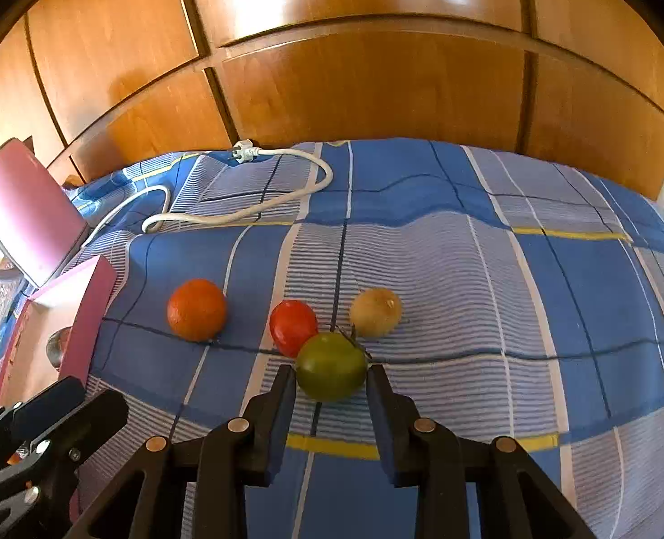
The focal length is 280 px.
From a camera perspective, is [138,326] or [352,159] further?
[352,159]

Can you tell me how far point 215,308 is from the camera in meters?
0.146

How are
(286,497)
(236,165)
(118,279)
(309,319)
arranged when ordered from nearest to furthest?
(286,497), (309,319), (118,279), (236,165)

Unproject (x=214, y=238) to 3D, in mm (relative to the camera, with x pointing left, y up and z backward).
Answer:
(92, 26, -204)

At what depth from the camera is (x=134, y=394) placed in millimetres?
133

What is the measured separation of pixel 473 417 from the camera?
0.102m

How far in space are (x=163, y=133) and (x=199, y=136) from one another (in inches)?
2.49

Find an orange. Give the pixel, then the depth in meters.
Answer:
[197,309], 0.142 meters

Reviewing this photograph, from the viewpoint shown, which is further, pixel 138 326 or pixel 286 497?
pixel 138 326

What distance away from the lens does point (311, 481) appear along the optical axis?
96 mm

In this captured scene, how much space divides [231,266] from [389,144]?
214mm

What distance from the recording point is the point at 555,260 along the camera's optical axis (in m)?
0.156

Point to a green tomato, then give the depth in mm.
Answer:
[331,365], 109 mm

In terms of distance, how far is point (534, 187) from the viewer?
217 mm

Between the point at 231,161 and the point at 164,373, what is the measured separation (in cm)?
29.0

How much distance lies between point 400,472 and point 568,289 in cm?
17.1

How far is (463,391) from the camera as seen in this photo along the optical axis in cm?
11.2

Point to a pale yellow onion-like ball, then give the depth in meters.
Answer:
(376, 312), 0.133 meters

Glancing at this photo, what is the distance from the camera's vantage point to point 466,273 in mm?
156

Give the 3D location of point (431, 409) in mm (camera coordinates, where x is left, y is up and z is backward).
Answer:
(-47, -64, -110)

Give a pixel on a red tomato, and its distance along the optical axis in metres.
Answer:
(292, 327), 0.134 metres

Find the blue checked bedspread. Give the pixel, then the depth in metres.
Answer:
(495, 299), 0.142 metres
